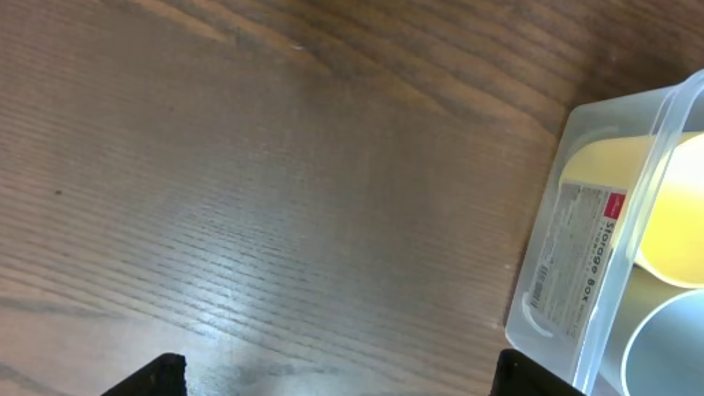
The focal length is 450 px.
Tell me how far into the scene the point at <666, 54> sits, measured from the camera.
It's 29.2 cm away.
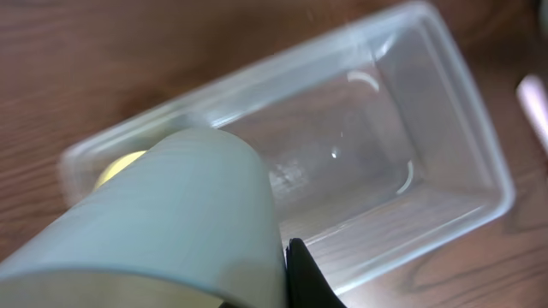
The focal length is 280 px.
Tell me how far into the scene the point at <331, 39> sits, measured from the camera.
It's 31.5 cm away.
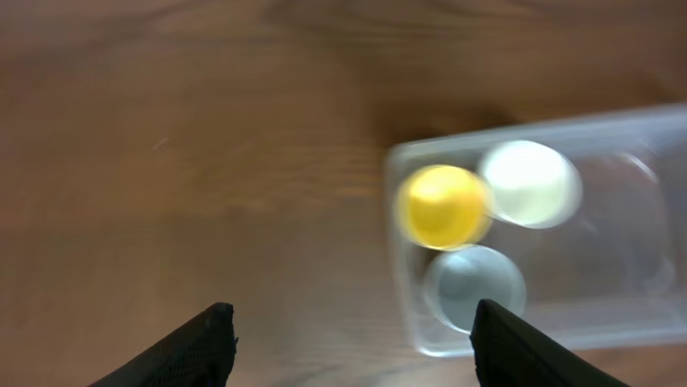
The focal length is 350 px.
Tell me how far into the scene the point at <636, 180> sits, measured from the camera.
It's 39.0 cm away.
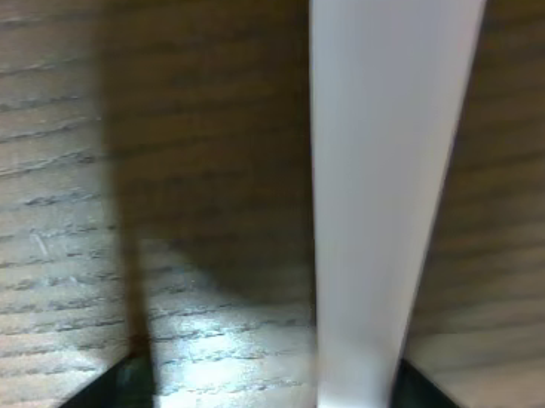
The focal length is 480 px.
Tell me how far into the scene the point at <190, 174> sits, measured from the camera.
It's 7.8 cm away.
